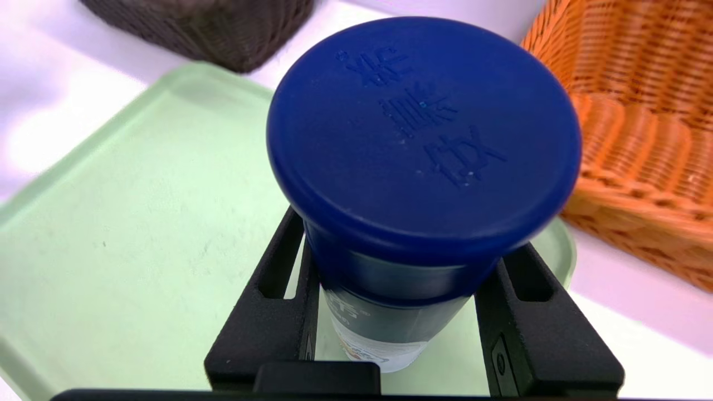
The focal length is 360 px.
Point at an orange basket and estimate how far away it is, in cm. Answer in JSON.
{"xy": [625, 49], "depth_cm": 28.0}
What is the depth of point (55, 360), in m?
0.227
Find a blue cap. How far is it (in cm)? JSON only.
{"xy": [424, 138], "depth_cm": 6.2}
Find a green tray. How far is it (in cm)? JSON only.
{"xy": [137, 230], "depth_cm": 27.4}
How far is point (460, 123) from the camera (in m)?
0.063
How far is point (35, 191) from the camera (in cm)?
29.8
